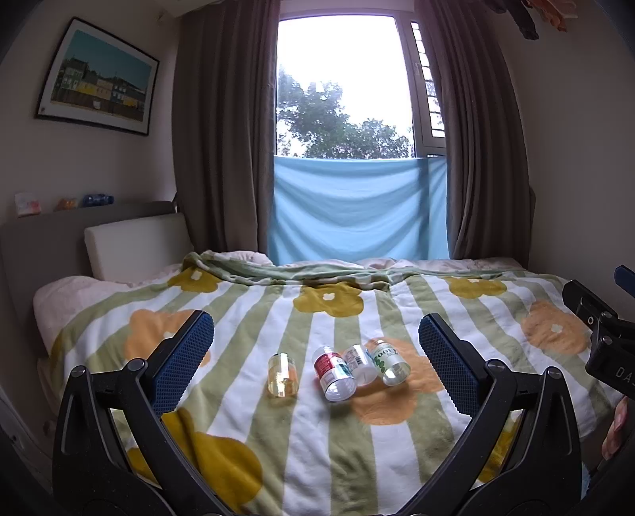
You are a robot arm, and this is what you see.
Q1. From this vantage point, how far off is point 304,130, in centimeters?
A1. From where the picture was taken, point 304,130 is about 136.6 cm away.

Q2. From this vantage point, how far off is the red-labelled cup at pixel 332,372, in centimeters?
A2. From where the picture was taken, the red-labelled cup at pixel 332,372 is about 41.2 cm away.

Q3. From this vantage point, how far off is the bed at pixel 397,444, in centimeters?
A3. From where the picture was taken, the bed at pixel 397,444 is about 27.6 cm away.

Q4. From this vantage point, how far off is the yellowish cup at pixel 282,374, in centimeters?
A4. From where the picture was taken, the yellowish cup at pixel 282,374 is about 41.8 cm away.

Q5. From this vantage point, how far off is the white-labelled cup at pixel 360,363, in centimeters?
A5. From where the picture was taken, the white-labelled cup at pixel 360,363 is about 44.4 cm away.

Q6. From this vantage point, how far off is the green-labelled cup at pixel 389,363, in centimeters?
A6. From where the picture was taken, the green-labelled cup at pixel 389,363 is about 43.2 cm away.

